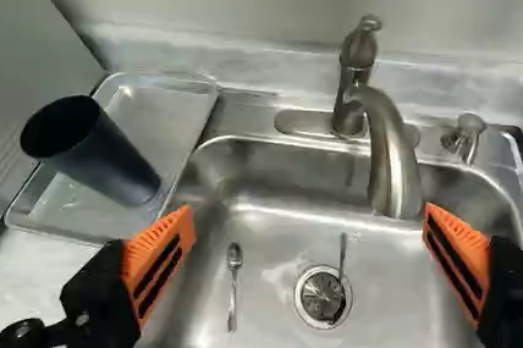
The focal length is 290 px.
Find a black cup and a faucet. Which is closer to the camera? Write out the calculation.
Black cup: pixel (70, 133), depth ≈ 37.5 cm
Faucet: pixel (394, 187), depth ≈ 26.4 cm
Depths: 26.4 < 37.5
Closer to the camera: faucet
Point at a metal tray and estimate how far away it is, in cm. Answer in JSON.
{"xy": [163, 111], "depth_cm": 56.1}
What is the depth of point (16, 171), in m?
0.432
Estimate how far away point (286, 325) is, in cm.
55.1
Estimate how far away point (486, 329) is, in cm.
11.7
